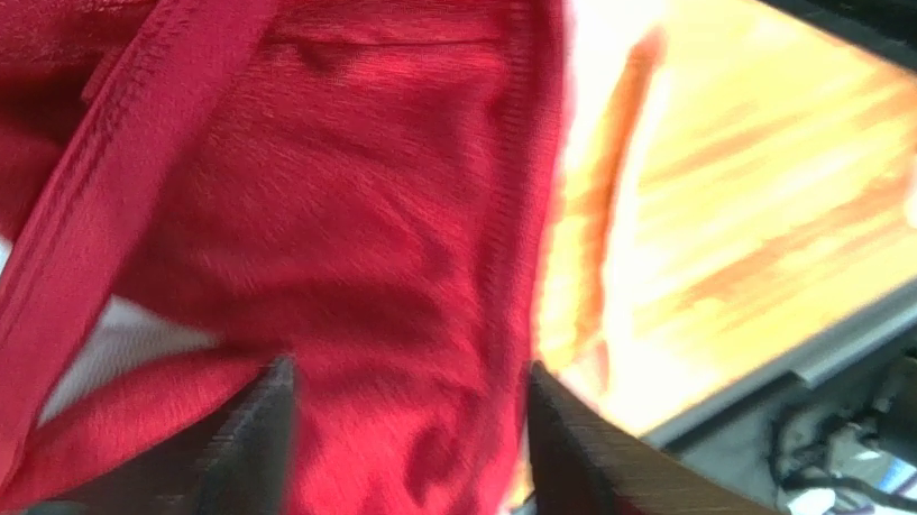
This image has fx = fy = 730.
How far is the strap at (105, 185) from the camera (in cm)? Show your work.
Real span ≈ 2.2 cm
Edge pixels: (60, 160), (151, 211)
Span in the image = √((151 − 60)² + (211 − 160)²) = 104 px
Distance from the camera = focal length × real span ÷ span in the image = 730 × 2.2 ÷ 104 = 15.4 cm
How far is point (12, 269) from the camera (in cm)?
14.7
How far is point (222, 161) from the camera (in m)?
0.17
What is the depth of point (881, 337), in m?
0.40
